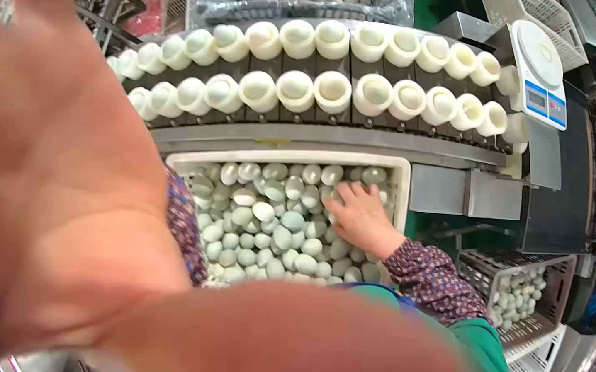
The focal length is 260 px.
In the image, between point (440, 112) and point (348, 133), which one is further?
point (348, 133)

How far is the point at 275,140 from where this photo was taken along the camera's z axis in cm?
47.8

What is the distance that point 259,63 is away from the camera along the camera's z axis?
451 millimetres

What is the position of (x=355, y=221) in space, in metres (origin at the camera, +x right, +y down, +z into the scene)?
(0.098, 0.059, 0.426)

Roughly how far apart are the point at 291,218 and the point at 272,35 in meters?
0.370

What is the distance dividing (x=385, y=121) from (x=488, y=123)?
21.2 cm

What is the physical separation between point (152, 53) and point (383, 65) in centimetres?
45.2

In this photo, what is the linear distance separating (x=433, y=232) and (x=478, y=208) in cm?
89.8

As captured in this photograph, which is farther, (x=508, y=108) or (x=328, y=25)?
(x=508, y=108)

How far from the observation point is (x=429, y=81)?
0.421m

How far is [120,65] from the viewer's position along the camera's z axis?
414 mm

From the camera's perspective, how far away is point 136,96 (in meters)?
0.421

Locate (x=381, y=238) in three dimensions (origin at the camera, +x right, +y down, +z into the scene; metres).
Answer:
(0.140, 0.085, 0.404)

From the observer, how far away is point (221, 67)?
0.454 m

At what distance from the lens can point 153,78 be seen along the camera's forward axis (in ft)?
1.519

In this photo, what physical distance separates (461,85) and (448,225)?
1.086m

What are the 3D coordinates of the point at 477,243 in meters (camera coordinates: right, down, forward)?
(1.347, 0.382, 1.514)

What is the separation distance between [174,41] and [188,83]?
12.0 centimetres

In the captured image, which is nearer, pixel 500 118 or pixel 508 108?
pixel 500 118

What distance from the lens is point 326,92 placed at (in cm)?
38.4

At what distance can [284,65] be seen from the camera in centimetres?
44.5
